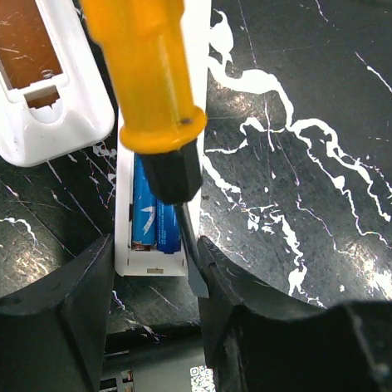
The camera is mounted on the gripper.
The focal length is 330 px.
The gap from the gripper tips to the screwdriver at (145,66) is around 4.0 in.
